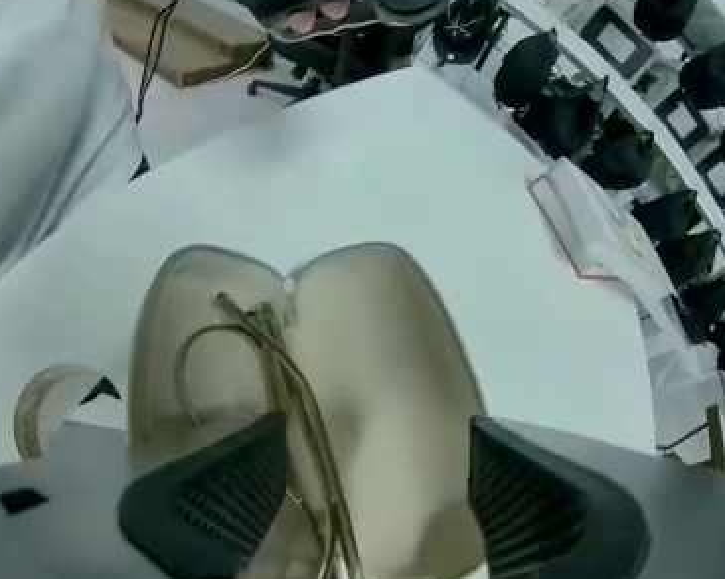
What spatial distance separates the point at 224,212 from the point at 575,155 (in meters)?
1.00

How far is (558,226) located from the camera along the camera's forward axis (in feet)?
1.22

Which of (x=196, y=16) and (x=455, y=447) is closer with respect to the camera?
(x=455, y=447)

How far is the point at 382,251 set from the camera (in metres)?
0.14

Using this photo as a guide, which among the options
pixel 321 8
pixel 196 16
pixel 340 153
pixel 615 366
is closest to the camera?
pixel 321 8

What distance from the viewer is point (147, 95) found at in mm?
1019

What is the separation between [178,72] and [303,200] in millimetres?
1421

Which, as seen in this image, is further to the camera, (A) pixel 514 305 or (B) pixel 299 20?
(A) pixel 514 305

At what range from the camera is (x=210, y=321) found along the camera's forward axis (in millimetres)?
124

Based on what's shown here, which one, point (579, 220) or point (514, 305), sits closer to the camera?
point (514, 305)

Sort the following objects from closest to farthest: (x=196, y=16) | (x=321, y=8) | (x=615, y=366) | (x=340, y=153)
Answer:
1. (x=321, y=8)
2. (x=340, y=153)
3. (x=615, y=366)
4. (x=196, y=16)

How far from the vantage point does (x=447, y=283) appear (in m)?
0.24

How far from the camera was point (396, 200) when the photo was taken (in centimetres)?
26.2

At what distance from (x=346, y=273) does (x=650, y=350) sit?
2.17 metres

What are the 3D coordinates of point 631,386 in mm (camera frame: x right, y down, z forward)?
(349, 136, 301)

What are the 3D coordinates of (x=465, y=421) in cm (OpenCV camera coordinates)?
(4.1, 5.5, 11.4)

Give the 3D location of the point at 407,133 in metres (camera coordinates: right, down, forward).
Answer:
(0.054, -0.189, 0.330)

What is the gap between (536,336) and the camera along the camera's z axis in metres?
0.26

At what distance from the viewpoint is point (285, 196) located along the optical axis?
0.21m

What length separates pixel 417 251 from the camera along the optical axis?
24.4cm

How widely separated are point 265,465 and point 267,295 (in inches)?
3.44

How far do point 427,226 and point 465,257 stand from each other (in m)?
0.05

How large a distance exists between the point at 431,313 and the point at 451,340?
15 mm
